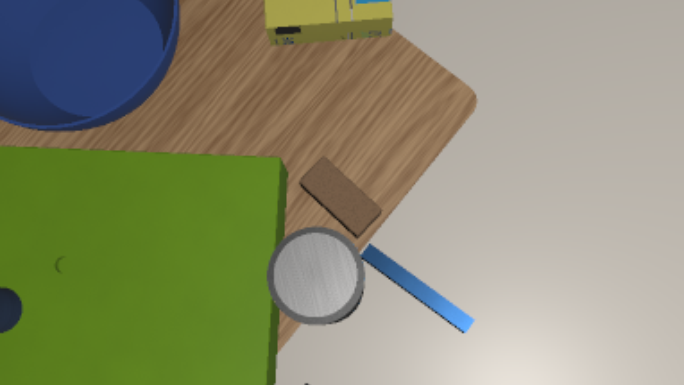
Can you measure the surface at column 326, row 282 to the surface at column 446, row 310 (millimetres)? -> Roughly 141mm.
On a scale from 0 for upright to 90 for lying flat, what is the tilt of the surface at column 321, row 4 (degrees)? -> Roughly 90°.
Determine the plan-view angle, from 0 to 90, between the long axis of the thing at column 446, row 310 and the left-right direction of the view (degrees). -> Roughly 36°.
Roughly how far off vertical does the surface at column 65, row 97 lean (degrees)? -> Roughly 89°.
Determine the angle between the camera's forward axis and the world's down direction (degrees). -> Roughly 10°.
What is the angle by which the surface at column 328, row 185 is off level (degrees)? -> Roughly 0°.
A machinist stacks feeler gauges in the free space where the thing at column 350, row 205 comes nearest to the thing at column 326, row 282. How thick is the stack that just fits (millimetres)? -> Roughly 13mm.
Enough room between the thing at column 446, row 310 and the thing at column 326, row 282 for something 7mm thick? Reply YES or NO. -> NO.
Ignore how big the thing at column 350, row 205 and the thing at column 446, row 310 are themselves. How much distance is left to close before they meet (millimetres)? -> Roughly 9mm.
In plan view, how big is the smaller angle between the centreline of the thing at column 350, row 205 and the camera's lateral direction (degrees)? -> Roughly 43°.
